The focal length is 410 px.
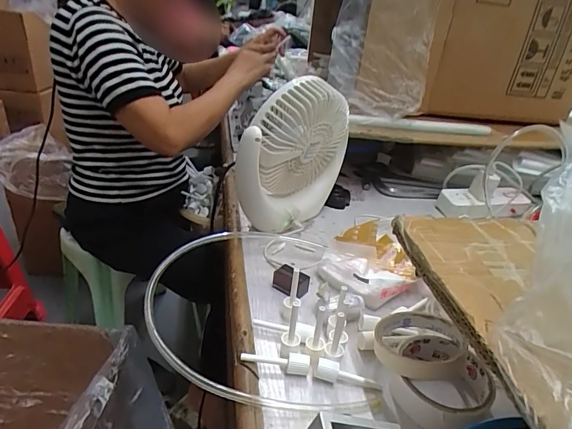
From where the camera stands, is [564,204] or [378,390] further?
[378,390]

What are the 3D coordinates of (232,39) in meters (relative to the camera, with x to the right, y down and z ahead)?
(-0.333, -1.084, 2.542)

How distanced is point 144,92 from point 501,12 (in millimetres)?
627

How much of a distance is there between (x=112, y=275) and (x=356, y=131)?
708mm

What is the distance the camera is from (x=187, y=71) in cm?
102.9

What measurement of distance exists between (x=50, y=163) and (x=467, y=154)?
1205 mm

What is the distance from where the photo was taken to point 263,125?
51.1cm

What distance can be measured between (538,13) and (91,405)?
0.96 metres

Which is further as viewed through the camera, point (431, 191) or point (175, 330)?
point (175, 330)

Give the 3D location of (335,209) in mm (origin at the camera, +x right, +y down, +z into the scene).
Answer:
(83, -9, 693)

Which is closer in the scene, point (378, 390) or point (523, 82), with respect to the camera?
point (378, 390)

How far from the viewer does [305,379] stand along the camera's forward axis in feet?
1.26

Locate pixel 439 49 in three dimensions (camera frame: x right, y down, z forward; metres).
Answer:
(0.261, -0.281, 0.699)

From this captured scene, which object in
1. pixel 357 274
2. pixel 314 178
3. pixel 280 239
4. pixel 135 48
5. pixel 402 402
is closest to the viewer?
pixel 402 402

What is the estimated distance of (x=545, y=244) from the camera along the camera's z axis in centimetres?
21.8

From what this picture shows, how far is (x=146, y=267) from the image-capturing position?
897 mm

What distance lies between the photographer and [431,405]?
0.34 meters

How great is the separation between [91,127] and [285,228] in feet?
1.58

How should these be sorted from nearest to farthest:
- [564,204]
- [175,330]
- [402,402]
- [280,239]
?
[564,204] → [402,402] → [280,239] → [175,330]

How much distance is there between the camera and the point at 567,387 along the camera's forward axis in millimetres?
190

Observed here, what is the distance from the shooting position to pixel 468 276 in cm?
30.2

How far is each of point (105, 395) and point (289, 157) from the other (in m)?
0.46

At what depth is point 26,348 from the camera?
2.479ft
